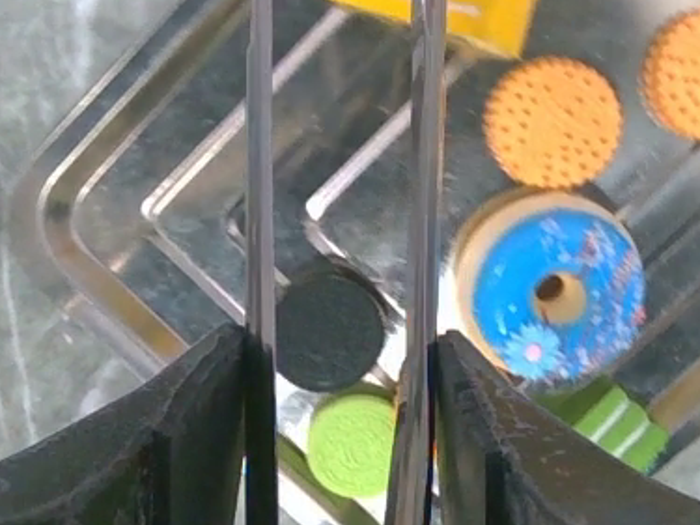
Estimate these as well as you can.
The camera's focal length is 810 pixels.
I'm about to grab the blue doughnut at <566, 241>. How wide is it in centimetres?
6.1 cm, roughly.

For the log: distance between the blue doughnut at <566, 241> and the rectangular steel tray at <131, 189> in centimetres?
16.5 cm

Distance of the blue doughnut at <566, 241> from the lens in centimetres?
28.1 cm, roughly.

